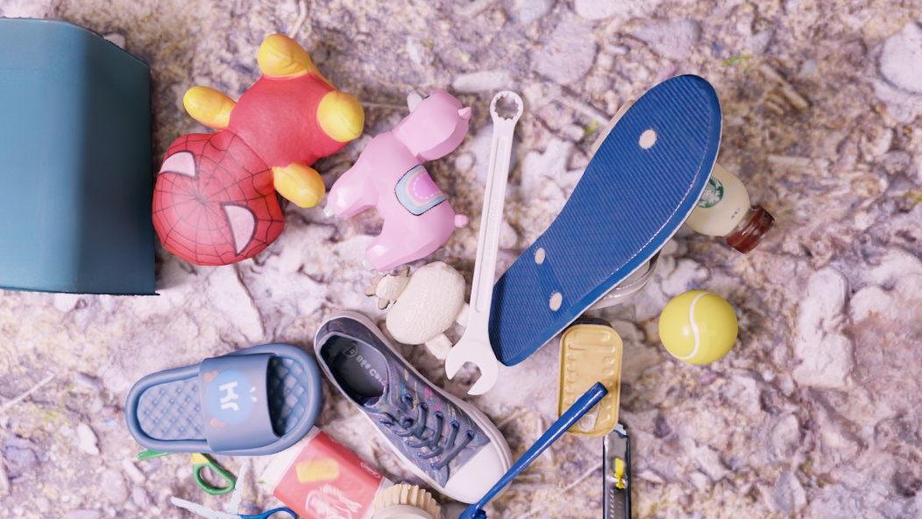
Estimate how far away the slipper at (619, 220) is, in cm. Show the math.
Edge pixels: (713, 88), (505, 364)
True span parallel to the image plane ≈ 28.4 cm
Span in pixels = √((713 − 505)² + (364 − 88)²) = 346 px
Focal length ≈ 800 px
Depth = focal length × true span ÷ span in pixels = 800 × 28.4 ÷ 346 = 65.7 cm
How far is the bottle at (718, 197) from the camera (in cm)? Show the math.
Edge pixels: (607, 124), (761, 238)
True span parallel to the image plane ≈ 16.5 cm
Span in pixels = √((761 − 607)² + (238 − 124)²) = 192 px
Depth = focal length × true span ÷ span in pixels = 800 × 16.5 ÷ 192 = 68.8 cm
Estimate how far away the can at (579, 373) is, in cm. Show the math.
Edge pixels: (593, 319), (586, 436)
True span parallel to the image plane ≈ 10.5 cm
Span in pixels = √((593 − 586)² + (436 − 319)²) = 117 px
Depth = focal length × true span ÷ span in pixels = 800 × 10.5 ÷ 117 = 71.8 cm
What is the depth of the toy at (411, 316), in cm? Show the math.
Edge pixels: (366, 292), (465, 292)
True span parallel to the image plane ≈ 9.1 cm
Span in pixels = 465 − 366 = 99 px
Depth = focal length × true span ÷ span in pixels = 800 × 9.1 ÷ 99 = 73.5 cm
